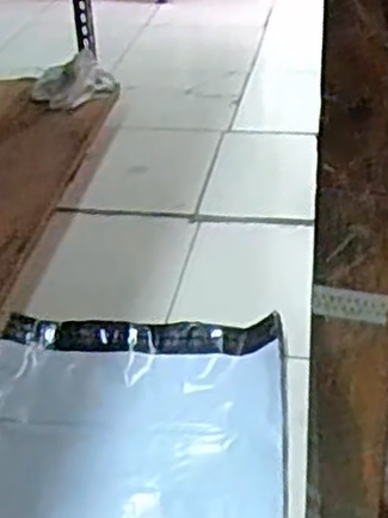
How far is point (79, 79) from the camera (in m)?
1.560
